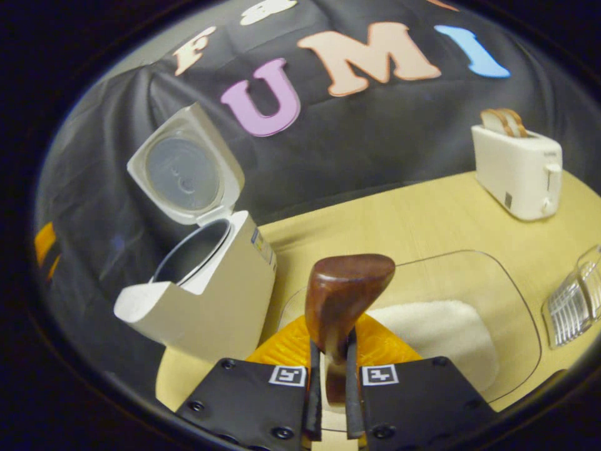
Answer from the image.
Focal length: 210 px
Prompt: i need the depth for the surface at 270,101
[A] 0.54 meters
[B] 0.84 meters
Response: A

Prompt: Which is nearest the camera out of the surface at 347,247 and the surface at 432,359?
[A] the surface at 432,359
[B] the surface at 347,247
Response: A

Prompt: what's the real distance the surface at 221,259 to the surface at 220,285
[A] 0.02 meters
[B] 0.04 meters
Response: B

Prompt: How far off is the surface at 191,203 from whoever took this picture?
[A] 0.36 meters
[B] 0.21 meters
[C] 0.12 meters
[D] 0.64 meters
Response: A

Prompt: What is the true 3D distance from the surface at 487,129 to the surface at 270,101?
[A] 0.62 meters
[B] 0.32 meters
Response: A

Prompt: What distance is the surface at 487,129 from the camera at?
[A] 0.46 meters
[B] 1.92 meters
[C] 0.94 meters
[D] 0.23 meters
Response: D

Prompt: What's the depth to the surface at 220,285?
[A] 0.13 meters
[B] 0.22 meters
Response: B

